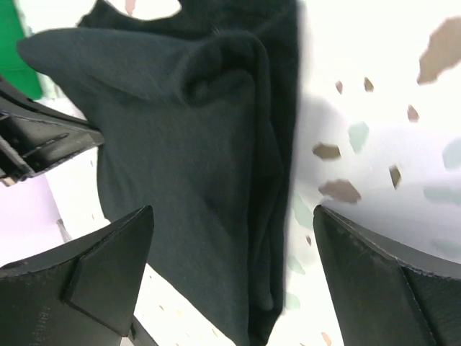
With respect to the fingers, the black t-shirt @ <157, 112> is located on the left.
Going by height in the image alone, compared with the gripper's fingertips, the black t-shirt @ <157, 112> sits higher.
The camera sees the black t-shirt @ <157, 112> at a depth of 19.0 centimetres.
